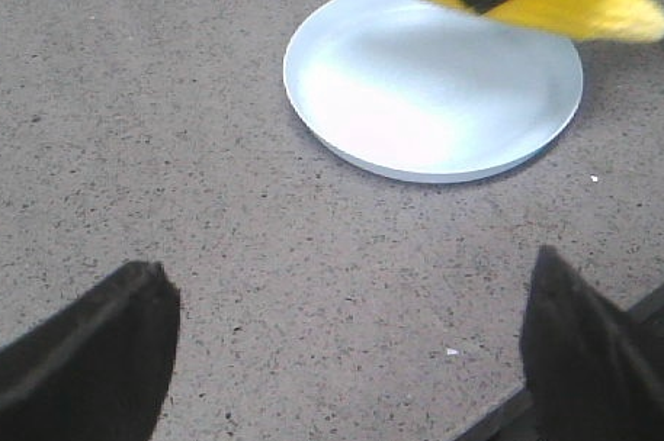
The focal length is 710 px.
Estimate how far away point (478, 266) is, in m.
0.356
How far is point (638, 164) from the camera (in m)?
0.397
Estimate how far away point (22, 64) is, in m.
0.479
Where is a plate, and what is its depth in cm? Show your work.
Position in the image: (423, 90)
Edges: (285, 54), (560, 131)
Apparent size = sqrt((560 - 285)**2 + (131 - 54)**2) = 286 px
Physical size ~ 17.2 cm
Distance = focal length * physical size / apparent size = 710 * 17.2 / 286 = 42.7 cm
